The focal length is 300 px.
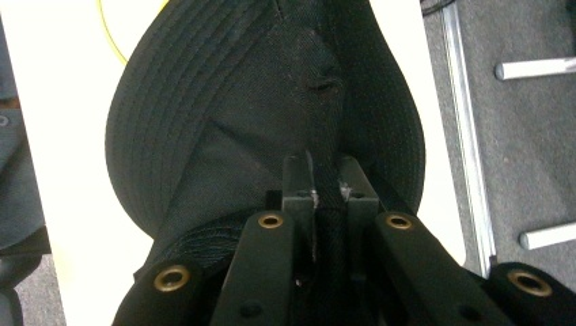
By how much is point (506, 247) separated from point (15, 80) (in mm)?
1621

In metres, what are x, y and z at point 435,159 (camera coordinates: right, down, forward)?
(0.252, -0.005, 0.502)

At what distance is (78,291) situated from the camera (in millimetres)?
383

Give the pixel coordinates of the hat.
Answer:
(272, 102)

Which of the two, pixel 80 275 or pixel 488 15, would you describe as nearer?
pixel 80 275

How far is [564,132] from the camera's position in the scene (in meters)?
1.33

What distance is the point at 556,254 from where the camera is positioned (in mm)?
1307

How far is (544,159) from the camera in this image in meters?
1.30

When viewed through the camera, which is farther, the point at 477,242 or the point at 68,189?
the point at 477,242

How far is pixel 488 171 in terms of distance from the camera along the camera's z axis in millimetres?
1238

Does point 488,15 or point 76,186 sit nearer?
point 76,186

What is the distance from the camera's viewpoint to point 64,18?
38.5 centimetres

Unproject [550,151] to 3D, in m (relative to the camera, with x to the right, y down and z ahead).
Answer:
(1.179, -0.050, 1.312)

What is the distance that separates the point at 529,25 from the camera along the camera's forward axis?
4.252 ft

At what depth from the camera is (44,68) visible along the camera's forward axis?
37.9 centimetres

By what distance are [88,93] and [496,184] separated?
4.748 feet

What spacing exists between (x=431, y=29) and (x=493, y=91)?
38.6cm
